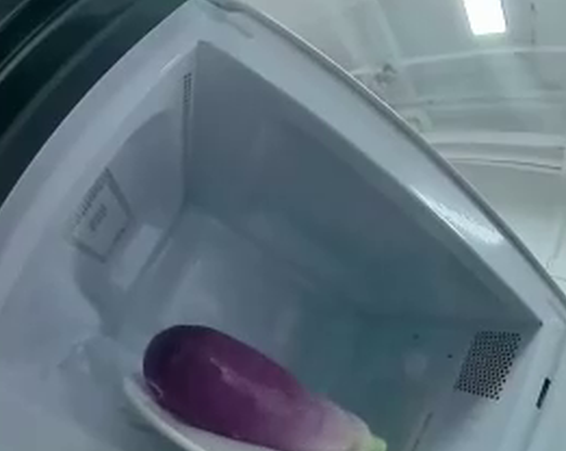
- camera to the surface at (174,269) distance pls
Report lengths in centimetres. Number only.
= 37.6
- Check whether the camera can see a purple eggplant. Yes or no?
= yes
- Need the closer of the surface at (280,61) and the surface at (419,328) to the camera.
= surface at (280,61)
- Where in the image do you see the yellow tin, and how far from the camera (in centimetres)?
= no yellow tin visible
